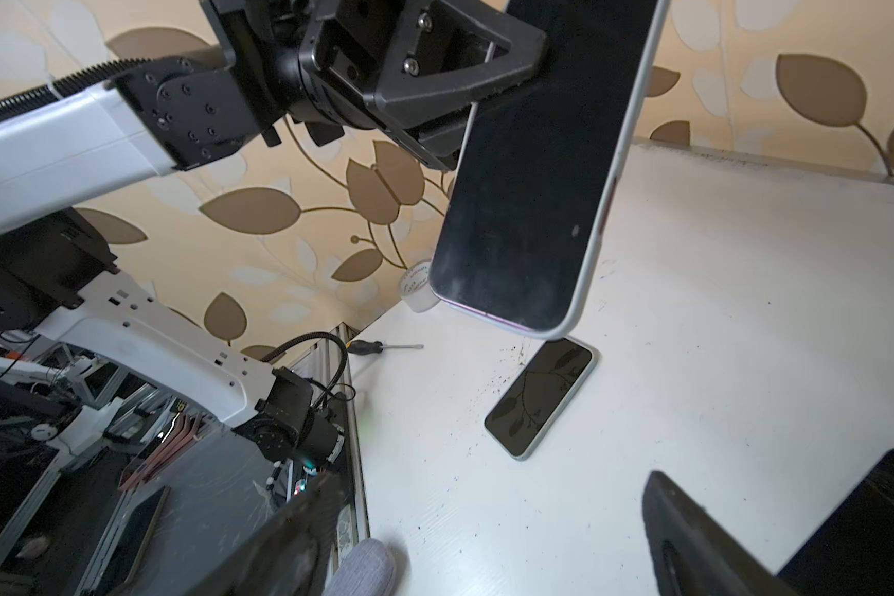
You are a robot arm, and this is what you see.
**Question:** Is the phone at (546,146) on the left or right of the gripper as seen in the photo? Format: JSON
**Answer:** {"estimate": "right"}

**Question:** What's the along-axis gap between the gripper tips and the phone at (546,146) in cm? Format: JSON
**Answer:** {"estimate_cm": 9.3}

**Question:** Report the phone at (546,146)'s offset above or below the gripper's aim line in the tool frame. Use cm. Format: JSON Use signs: + is down.
**Answer:** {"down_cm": -7.5}

